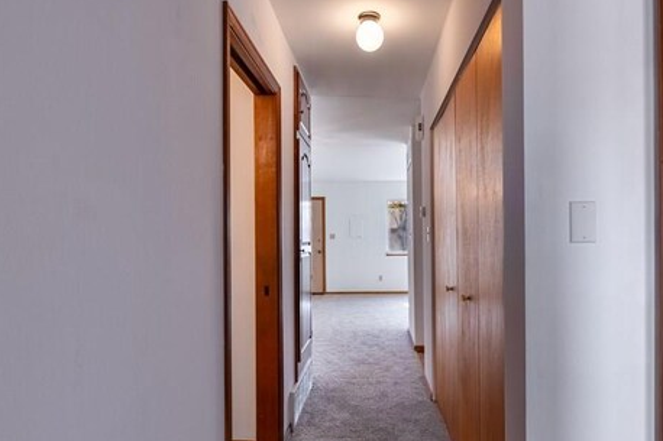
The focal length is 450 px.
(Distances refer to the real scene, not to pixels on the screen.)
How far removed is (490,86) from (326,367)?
3.26 meters

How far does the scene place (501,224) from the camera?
1.47 metres

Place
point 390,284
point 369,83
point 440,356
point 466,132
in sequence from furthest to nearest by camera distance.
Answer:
point 390,284
point 369,83
point 440,356
point 466,132

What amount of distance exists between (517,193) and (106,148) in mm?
1031

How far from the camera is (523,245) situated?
120 cm

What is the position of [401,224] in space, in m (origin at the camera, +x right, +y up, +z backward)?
(1.50, -0.10, -9.46)

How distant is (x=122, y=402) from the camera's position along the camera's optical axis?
979 mm

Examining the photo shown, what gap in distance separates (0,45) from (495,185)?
4.46ft

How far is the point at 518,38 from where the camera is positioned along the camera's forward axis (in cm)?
124

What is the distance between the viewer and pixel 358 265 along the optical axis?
9.54m

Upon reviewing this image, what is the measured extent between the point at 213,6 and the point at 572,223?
134 centimetres

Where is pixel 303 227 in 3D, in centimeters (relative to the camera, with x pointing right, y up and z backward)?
(-19, -5, -324)

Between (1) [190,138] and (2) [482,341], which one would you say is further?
(2) [482,341]

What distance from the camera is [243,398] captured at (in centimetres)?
260

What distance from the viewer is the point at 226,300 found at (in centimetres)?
166

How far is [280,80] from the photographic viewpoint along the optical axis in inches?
105

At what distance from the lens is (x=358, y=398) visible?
3399 millimetres

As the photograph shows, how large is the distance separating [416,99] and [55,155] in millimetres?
3622

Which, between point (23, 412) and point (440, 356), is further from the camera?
point (440, 356)

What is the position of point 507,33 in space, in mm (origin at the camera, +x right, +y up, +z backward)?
(535, 564, -1351)

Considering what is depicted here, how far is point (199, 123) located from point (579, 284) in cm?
121

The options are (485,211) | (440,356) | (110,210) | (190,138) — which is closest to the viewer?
(110,210)
